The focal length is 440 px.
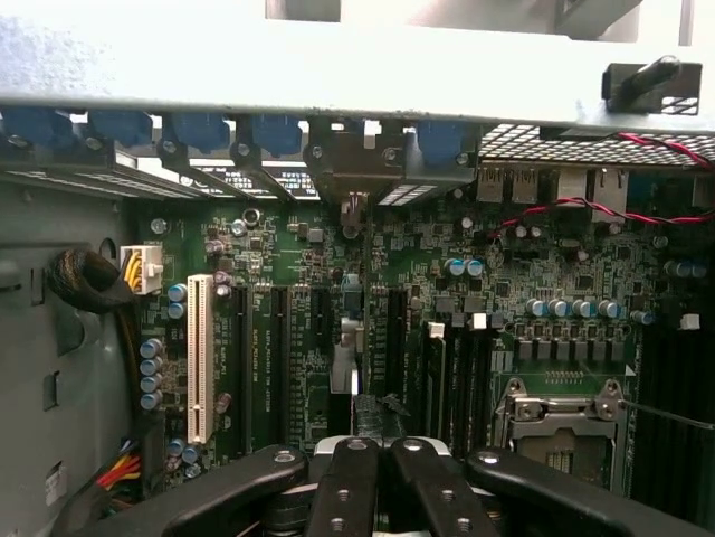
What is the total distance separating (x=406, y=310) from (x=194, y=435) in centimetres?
12.6

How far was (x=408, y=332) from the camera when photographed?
0.238m

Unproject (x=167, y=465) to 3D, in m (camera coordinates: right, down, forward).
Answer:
(-0.100, 0.101, 0.230)

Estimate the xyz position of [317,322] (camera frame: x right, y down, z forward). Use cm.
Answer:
(-2.0, 2.6, 23.1)

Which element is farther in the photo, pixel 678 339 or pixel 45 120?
pixel 678 339

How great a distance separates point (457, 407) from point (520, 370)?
0.132 feet

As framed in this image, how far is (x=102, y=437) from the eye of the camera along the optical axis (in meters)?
0.211

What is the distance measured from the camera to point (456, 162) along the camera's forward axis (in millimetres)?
125

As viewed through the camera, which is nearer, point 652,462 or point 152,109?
point 152,109

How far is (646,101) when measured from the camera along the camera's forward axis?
84mm

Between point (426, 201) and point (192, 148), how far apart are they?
0.138m

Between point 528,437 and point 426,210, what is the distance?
0.138m

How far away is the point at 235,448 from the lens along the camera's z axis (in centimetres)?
23.9

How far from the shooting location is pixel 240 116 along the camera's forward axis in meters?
0.116

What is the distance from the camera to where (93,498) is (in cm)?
18.4

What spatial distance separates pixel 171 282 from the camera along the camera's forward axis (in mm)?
231

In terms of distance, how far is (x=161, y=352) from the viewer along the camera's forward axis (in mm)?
232

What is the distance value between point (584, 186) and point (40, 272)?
23.7 cm

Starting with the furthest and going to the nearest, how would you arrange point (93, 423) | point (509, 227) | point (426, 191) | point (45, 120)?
point (509, 227) > point (93, 423) > point (426, 191) > point (45, 120)

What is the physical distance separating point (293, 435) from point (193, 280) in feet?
0.326

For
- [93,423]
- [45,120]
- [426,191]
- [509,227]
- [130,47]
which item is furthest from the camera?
[509,227]

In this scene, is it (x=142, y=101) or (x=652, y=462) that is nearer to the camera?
(x=142, y=101)

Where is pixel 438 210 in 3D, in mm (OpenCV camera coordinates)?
(44, -33, 234)
